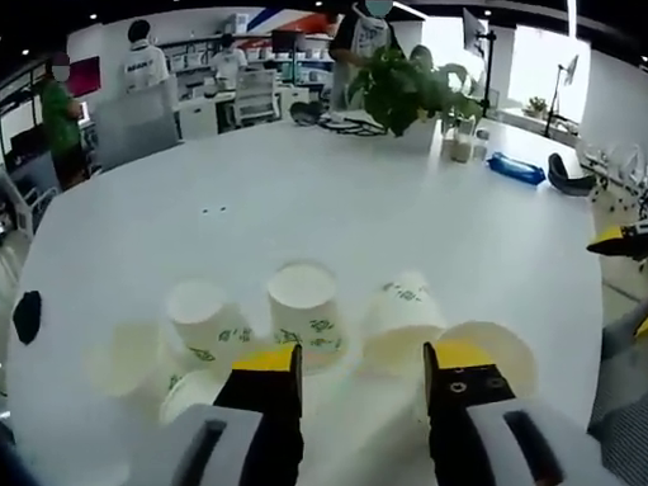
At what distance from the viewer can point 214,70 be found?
2.955 m

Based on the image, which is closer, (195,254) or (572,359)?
(572,359)

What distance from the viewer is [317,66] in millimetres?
4770

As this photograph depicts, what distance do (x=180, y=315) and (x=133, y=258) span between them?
27.2 cm

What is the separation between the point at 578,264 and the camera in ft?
0.980

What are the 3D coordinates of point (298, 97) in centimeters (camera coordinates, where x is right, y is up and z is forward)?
(-34.5, 170.2, 284.9)

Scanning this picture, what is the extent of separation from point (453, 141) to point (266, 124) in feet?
2.488

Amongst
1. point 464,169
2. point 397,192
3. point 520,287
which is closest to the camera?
point 520,287

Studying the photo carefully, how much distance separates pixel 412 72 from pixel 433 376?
2.319 feet

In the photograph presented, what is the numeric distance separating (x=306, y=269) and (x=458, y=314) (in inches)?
7.07

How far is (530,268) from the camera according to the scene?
310mm

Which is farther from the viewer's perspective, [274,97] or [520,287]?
[274,97]

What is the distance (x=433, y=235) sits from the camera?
389 millimetres

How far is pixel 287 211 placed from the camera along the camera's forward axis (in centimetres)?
45.5

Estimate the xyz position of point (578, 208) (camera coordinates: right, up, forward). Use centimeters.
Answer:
(64.5, 7.3, 45.4)

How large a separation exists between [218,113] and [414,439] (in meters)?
2.980

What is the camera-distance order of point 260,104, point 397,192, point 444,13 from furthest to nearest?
point 444,13 → point 260,104 → point 397,192

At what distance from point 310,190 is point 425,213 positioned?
222 mm

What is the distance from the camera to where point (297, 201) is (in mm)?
484

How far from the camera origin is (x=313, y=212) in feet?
1.477

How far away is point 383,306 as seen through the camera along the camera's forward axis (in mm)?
217

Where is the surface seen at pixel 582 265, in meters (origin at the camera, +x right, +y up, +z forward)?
(0.427, -0.051, 0.295)

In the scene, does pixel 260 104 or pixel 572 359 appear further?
pixel 260 104
